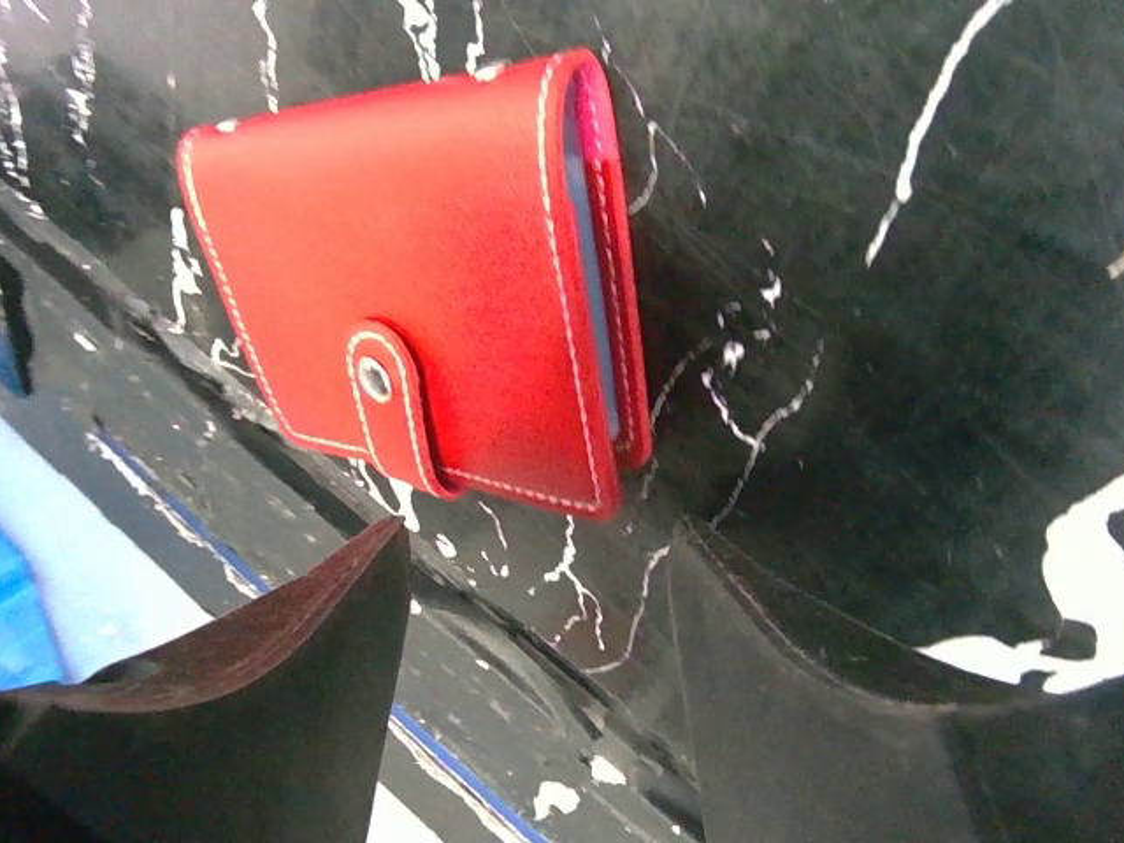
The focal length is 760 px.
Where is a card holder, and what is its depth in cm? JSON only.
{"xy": [408, 215], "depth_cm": 13.3}
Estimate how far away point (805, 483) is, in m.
0.14
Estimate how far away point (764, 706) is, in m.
0.08
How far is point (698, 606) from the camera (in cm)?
11.4
